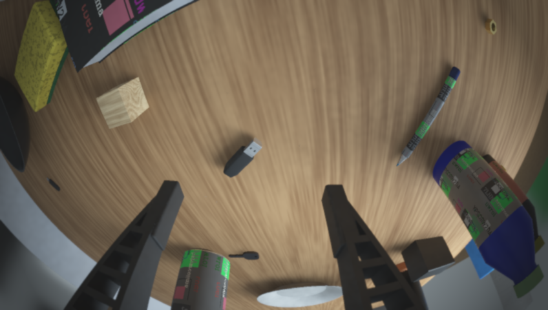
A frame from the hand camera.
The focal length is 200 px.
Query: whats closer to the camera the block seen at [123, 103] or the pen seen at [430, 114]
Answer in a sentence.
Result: The block is in front.
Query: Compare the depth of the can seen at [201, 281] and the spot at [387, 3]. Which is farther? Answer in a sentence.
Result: That's the can seen at [201, 281].
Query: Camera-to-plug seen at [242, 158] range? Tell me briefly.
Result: 148 millimetres, roughly.
